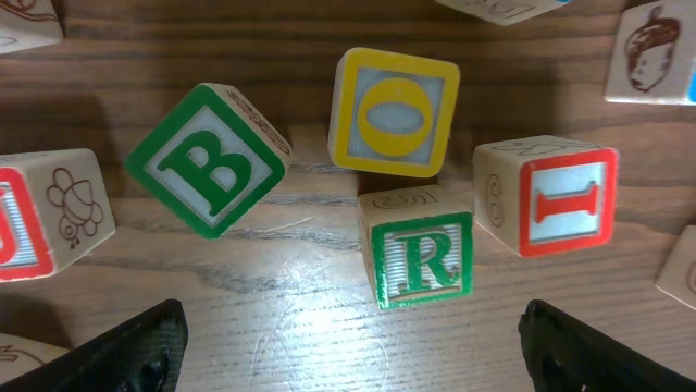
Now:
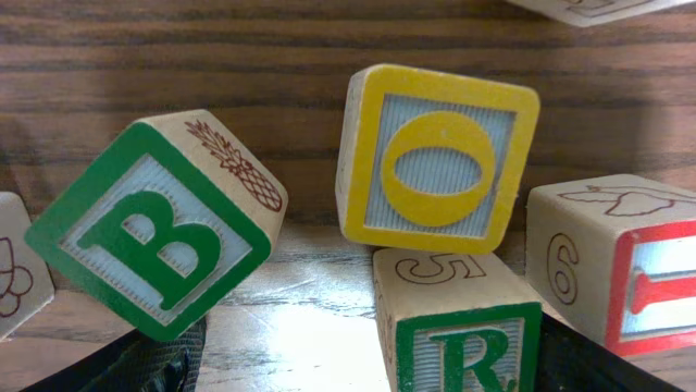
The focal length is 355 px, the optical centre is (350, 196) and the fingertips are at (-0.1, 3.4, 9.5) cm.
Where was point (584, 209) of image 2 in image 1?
[505, 153]
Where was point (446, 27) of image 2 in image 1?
[406, 26]
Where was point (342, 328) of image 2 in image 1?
[335, 257]
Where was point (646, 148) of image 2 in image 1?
[560, 116]
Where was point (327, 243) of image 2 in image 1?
[322, 189]
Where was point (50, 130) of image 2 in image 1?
[119, 102]
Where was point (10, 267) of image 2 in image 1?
[90, 201]
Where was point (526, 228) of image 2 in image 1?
[473, 177]
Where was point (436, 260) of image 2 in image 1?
[403, 196]
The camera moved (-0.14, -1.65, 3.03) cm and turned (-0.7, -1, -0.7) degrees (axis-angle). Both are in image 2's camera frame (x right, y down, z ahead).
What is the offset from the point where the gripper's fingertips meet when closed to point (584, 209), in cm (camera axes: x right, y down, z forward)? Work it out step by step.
Same point in image 1: (505, 153)
Lens distortion: small
Corrected for the turn = (505, 153) rotated by (0.7, 1, 0.7) degrees = (513, 150)
Disparity in x = 513 - 584 = -71 px
Pixels from centre = 513 - 350 = 163 px
Depth = (focal length · move right - pixels from centre · move ahead) / disparity = (355 · (-0.14) - 163 · 3.03) / (-71) = (-49.7 - 493.89) / (-71) = -543.59 / (-71) = 7.7 cm
Right of the camera = (x - centre x) · depth / focal length = (584 - 350) · 7.7 / 355 = 5.1 cm
Down from the camera = (y - centre y) · depth / focal length = (209 - 196) · 7.7 / 355 = 0.3 cm
From the fingertips = (right, down, depth) - fingertips = (5.1, 0.3, 7.7) - (-0.1, 3.4, 9.5) = (5.2, -3.1, -1.8) cm
Would the fingertips close on that exact spot? no
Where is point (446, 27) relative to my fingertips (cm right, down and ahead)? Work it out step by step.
Same point in image 1: (406, 26)
Lens distortion: small
Corrected for the turn = (406, 26) rotated by (0.7, 1, 0.7) degrees = (415, 21)
Disparity in x = 415 - 446 = -31 px
Pixels from centre = 415 - 350 = 65 px
Depth = (focal length · move right - pixels from centre · move ahead) / disparity = (355 · (-0.14) - 65 · 3.03) / (-31) = (-49.7 - 196.95) / (-31) = -246.65 / (-31) = 8.0 cm
Right of the camera = (x - centre x) · depth / focal length = (446 - 350) · 8.0 / 355 = 2.2 cm
Down from the camera = (y - centre y) · depth / focal length = (27 - 196) · 8.0 / 355 = -3.8 cm
From the fingertips = (right, down, depth) - fingertips = (2.2, -3.8, 8.0) - (-0.1, 3.4, 9.5) = (2.3, -7.2, -1.5) cm
Would the fingertips close on that exact spot? no
